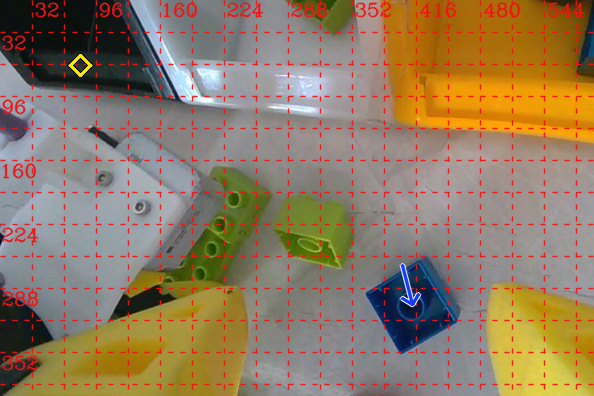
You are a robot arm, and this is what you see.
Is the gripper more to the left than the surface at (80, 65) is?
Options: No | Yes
No
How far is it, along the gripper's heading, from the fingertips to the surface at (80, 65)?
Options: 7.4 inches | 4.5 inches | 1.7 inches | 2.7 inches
7.4 inches
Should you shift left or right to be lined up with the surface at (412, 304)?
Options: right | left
right
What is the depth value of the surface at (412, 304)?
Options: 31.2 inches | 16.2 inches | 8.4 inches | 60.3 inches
8.4 inches
